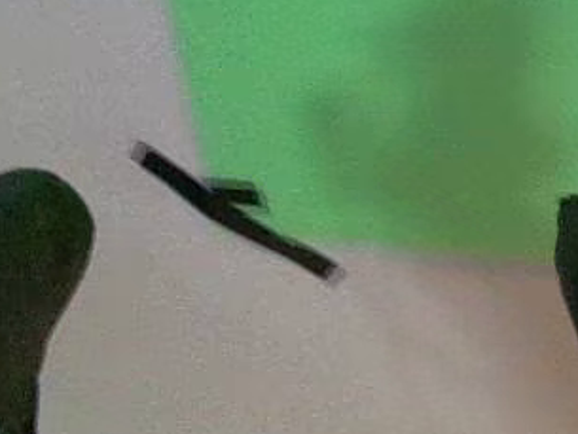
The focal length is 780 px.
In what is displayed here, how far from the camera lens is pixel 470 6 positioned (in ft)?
0.975

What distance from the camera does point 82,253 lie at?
0.098m

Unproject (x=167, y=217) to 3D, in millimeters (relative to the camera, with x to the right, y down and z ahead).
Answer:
(-66, 0, 422)

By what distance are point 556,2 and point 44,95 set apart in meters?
0.251

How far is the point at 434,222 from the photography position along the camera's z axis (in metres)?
0.371

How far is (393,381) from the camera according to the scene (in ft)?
1.495

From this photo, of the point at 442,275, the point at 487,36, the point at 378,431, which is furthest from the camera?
the point at 378,431

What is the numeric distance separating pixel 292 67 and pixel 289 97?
1.6cm

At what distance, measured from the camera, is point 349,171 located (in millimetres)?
367

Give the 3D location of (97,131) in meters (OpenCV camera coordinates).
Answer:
(-0.100, -0.045, 0.398)

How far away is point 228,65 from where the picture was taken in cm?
34.8

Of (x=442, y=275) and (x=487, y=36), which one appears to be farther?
(x=442, y=275)

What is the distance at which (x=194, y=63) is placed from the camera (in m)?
0.352

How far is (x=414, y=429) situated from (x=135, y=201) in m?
0.216

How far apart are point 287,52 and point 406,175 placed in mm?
80

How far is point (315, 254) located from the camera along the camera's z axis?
409 mm

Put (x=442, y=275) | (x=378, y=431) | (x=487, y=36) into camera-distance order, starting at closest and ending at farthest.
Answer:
(x=487, y=36) → (x=442, y=275) → (x=378, y=431)

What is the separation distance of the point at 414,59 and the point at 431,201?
0.075m

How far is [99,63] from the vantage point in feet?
1.209

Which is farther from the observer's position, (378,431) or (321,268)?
(378,431)

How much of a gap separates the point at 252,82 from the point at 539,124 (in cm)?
12.5

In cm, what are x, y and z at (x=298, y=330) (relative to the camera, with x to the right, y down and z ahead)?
(0.5, 6.5, 45.2)
